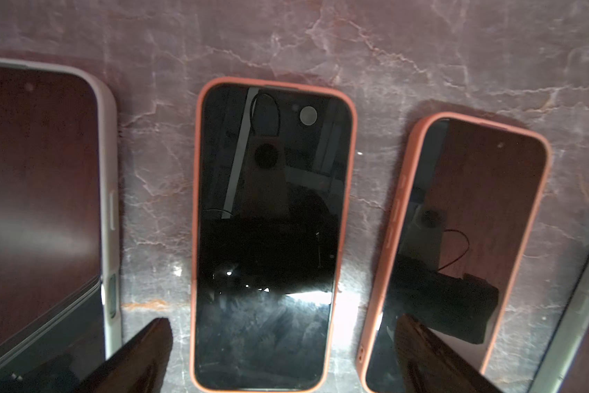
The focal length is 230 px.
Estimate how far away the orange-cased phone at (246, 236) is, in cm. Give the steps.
Real size ~ 7.8 cm
Endpoints: (191, 234), (344, 240)
Apparent size = sqrt((344 - 191)**2 + (240 - 234)**2) = 153 px
Depth = focal length * real size / apparent size = 230 * 7.8 / 153 = 11.7 cm
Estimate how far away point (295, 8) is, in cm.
11.3
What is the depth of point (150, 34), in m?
0.11
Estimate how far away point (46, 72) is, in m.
0.10
